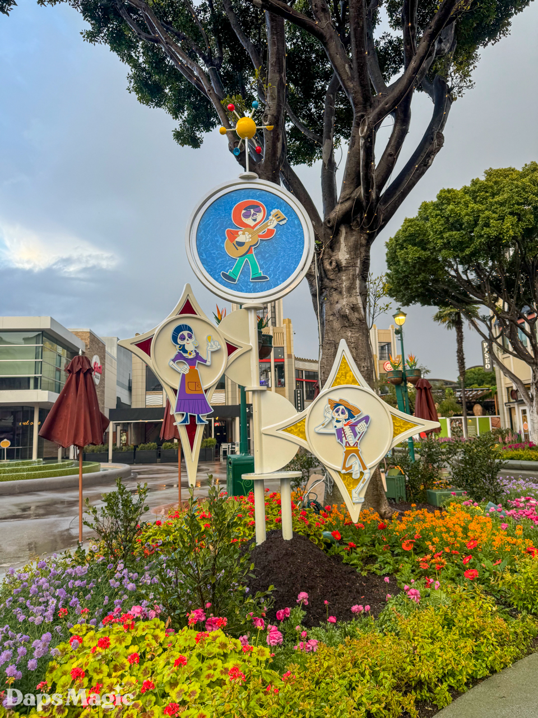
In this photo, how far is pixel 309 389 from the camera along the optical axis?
1672 inches

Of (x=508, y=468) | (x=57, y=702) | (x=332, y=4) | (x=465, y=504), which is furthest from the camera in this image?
(x=508, y=468)

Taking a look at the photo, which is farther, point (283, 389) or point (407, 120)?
point (283, 389)

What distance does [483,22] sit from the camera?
7691 mm

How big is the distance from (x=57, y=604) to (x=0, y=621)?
38 cm

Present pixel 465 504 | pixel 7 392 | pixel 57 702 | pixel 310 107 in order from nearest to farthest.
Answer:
1. pixel 57 702
2. pixel 465 504
3. pixel 310 107
4. pixel 7 392

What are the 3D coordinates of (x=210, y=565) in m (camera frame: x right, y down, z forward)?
(-0.37, 1.33, 2.74)

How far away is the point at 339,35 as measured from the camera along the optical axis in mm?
7812

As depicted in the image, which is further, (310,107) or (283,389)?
(283,389)

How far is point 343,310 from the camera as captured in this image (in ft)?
22.1

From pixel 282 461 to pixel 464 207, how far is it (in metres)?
14.3

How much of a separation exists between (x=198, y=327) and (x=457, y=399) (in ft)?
138

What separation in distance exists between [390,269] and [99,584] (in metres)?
17.6

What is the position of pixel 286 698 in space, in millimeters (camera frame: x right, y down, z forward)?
(90, 1721, 2154)

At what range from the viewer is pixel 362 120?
235 inches

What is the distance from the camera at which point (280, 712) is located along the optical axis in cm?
209

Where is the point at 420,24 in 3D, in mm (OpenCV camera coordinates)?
(3120, -6894, 8773)

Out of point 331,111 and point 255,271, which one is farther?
point 331,111

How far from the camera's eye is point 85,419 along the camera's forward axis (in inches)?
225

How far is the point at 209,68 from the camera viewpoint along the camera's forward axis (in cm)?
804

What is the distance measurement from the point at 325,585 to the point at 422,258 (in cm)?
1557

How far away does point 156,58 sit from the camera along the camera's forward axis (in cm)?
957

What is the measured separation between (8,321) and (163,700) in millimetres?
28393
